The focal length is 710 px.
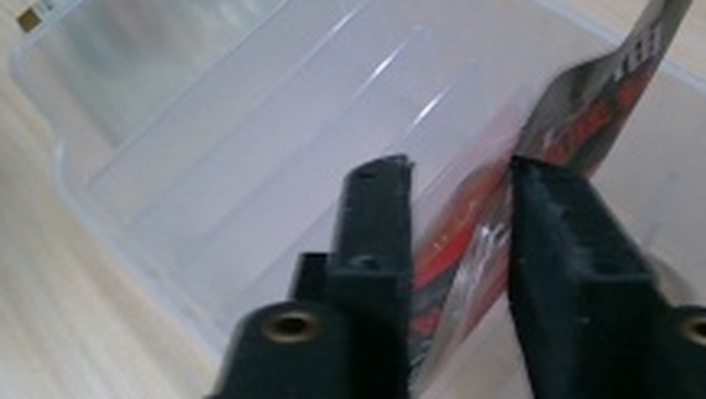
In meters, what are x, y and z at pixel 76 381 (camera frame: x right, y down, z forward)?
(-0.109, 0.071, 0.288)

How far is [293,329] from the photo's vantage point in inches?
2.88

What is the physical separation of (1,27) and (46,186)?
0.384 feet

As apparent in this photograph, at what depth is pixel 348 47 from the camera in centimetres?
29.2

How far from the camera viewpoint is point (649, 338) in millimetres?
69

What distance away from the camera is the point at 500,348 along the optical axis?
0.26 m

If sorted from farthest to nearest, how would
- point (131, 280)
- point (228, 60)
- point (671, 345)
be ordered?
point (131, 280), point (228, 60), point (671, 345)

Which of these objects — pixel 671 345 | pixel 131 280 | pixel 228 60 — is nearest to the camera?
pixel 671 345

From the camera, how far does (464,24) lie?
9.64 inches

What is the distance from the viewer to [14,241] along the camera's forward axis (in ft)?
1.07

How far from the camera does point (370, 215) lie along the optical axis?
0.09 m

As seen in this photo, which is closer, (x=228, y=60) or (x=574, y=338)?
(x=574, y=338)

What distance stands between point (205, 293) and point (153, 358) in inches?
1.49

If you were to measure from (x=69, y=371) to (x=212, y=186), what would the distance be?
0.309 feet

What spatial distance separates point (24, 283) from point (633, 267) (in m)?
0.30

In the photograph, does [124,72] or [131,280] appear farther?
[131,280]

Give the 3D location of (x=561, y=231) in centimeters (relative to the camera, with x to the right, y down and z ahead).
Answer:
(2.5, 0.4, 8.2)

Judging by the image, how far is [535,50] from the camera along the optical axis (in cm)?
22.7

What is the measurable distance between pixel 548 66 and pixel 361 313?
17.5 centimetres

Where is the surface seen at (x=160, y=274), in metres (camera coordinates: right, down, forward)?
(-0.068, 0.026, 0.254)

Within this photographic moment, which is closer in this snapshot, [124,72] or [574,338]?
[574,338]

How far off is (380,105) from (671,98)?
12.9 cm

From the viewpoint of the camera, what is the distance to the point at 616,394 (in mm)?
74
